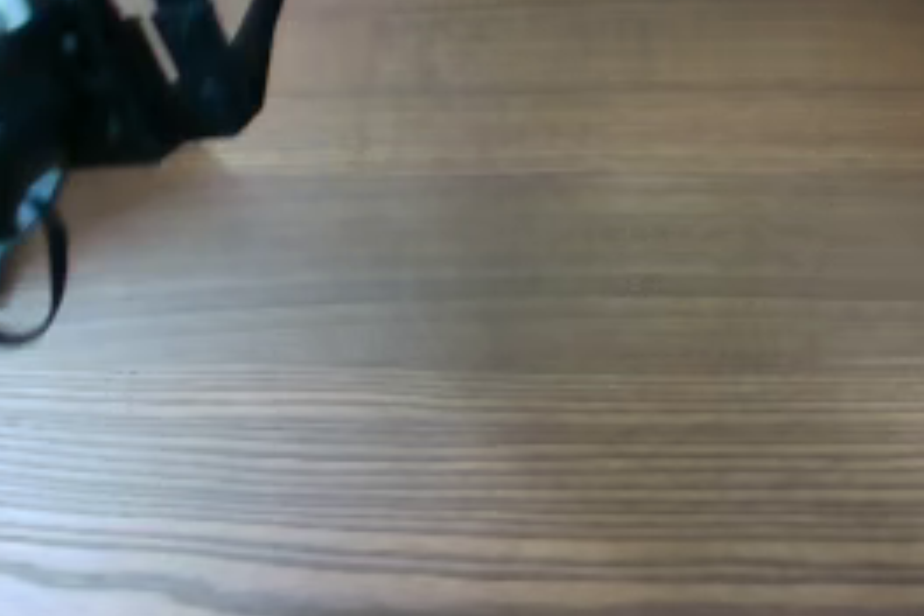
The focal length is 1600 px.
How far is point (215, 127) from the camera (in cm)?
54.8
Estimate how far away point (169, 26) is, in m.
0.53
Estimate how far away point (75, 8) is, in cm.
51.2
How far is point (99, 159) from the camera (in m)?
0.55
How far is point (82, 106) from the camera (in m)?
0.54
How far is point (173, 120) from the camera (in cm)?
54.3
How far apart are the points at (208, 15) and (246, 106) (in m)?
0.03
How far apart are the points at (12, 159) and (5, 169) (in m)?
0.004
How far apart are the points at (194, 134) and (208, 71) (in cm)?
3.0
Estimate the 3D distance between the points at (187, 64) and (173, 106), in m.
0.02
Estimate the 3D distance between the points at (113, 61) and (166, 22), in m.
0.02
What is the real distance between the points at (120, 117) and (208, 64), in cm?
3.4
